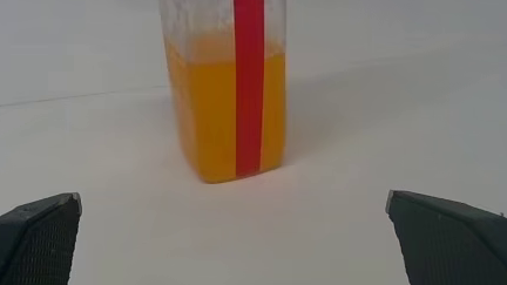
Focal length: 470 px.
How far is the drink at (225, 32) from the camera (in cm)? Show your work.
True size ≈ 4.9 cm
Edge pixels: (162, 34), (285, 31)
Apparent size = √((285 - 162)² + (34 - 31)²) = 123 px
Depth = focal length × true size / apparent size = 470 × 4.9 / 123 = 18.7 cm
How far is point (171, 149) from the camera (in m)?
0.251
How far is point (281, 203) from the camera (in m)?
0.211
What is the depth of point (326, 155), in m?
0.235
